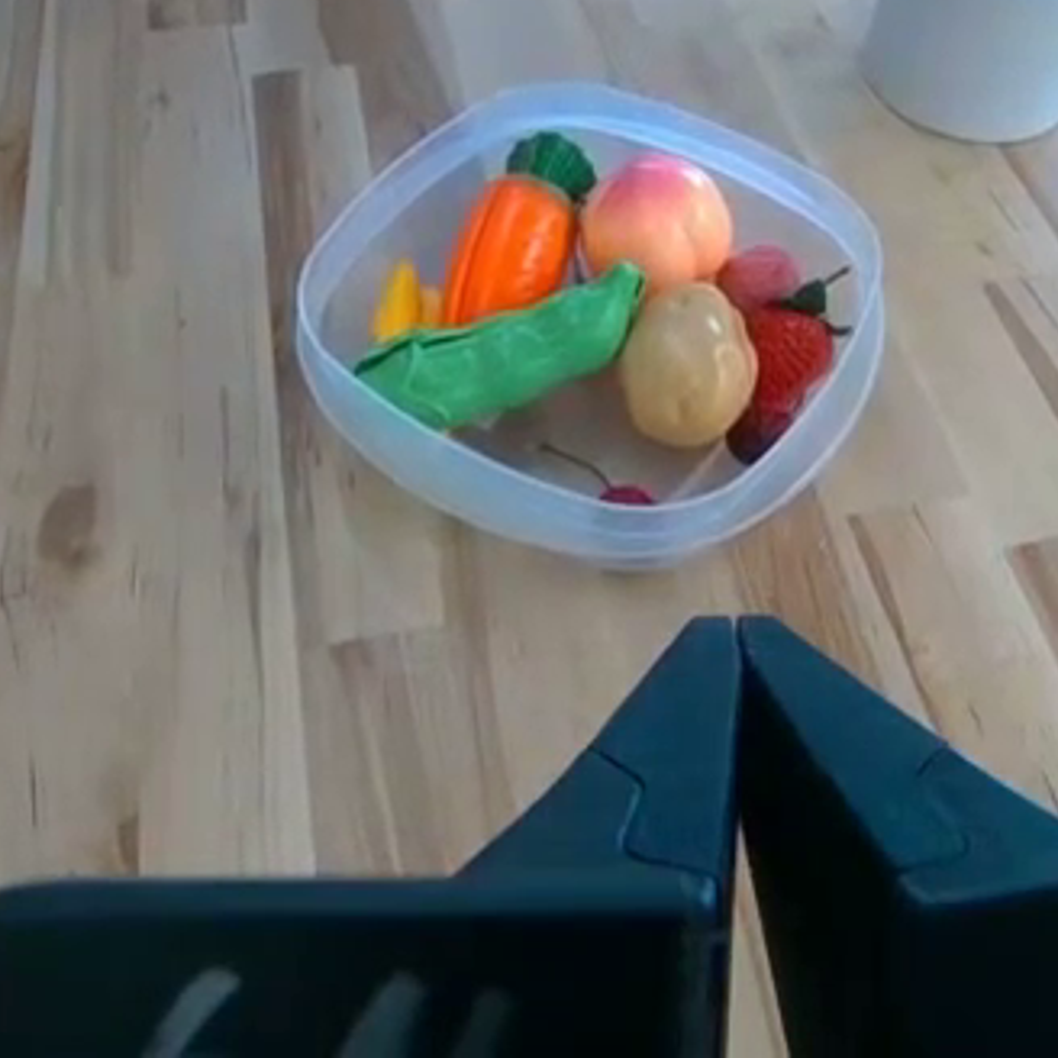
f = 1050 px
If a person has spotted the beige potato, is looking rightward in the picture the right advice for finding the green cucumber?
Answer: no
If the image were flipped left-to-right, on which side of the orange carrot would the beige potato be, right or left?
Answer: left
